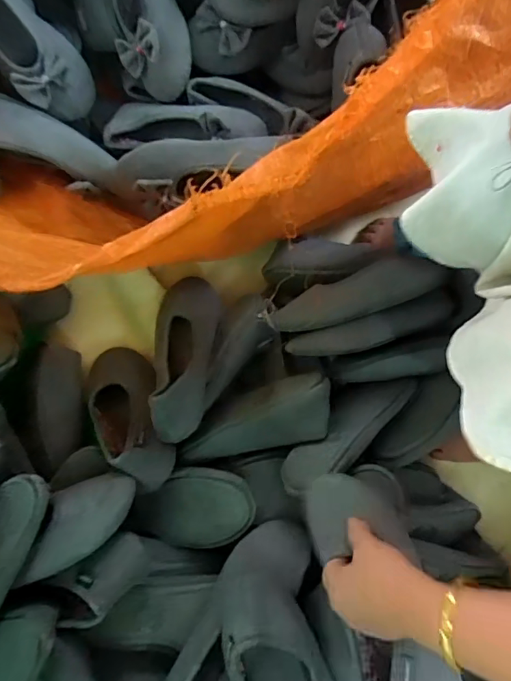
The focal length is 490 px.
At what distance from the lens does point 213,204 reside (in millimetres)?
483

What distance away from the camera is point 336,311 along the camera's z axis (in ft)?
2.03

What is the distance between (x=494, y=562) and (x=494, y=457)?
39.4 cm

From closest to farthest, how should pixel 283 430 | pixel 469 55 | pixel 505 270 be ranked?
pixel 505 270
pixel 469 55
pixel 283 430

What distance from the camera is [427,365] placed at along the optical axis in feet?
2.15

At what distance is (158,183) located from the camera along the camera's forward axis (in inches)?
23.84

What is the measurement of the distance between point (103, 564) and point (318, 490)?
24.3cm

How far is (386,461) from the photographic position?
64.3 centimetres

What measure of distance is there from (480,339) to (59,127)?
2.010 ft

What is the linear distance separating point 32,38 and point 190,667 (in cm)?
77.2

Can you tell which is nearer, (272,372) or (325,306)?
(325,306)

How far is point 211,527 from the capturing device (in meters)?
0.65

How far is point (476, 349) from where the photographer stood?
15.18 inches

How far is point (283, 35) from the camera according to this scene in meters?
0.62

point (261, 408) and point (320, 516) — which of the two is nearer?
point (320, 516)

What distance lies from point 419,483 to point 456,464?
8.1cm

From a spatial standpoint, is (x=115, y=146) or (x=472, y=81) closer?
(x=472, y=81)

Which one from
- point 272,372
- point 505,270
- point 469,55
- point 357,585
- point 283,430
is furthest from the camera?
point 272,372

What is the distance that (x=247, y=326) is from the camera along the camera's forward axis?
69.2 centimetres

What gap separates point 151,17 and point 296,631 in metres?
0.75

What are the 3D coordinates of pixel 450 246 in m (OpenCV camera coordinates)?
(0.169, -0.081, 0.397)

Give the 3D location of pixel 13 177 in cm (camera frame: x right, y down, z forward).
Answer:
(-34.1, -24.2, 75.5)

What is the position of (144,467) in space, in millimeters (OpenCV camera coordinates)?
(-122, 144, 632)
